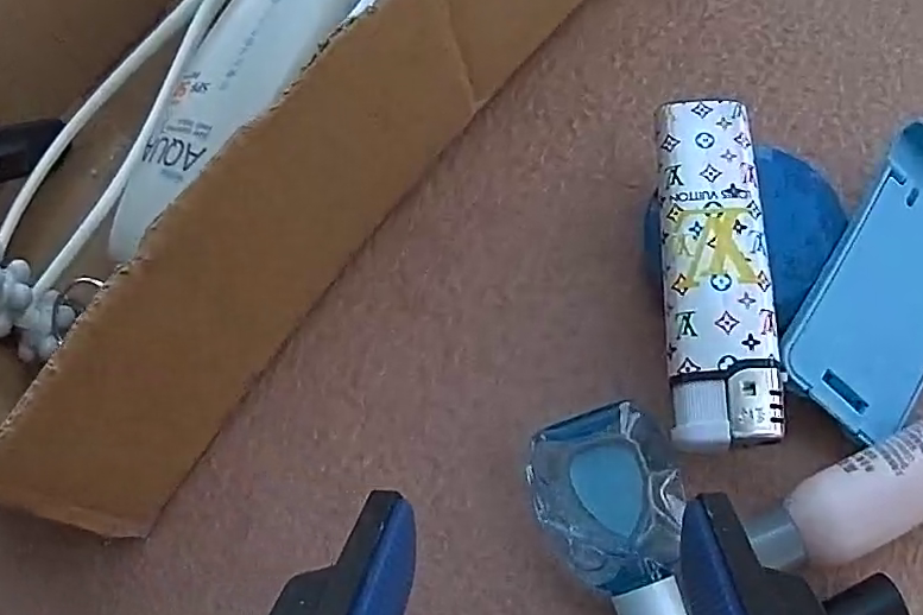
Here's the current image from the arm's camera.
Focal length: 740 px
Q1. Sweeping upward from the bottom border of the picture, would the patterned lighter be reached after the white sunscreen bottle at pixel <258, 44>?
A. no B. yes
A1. A

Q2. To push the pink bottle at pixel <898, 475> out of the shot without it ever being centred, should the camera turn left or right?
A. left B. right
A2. A

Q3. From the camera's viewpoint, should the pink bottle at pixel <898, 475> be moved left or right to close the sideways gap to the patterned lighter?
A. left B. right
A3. A

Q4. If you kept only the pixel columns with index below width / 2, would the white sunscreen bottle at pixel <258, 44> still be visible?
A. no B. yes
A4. B

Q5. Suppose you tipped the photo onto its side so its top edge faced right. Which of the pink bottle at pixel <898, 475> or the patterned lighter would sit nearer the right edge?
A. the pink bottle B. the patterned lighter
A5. B

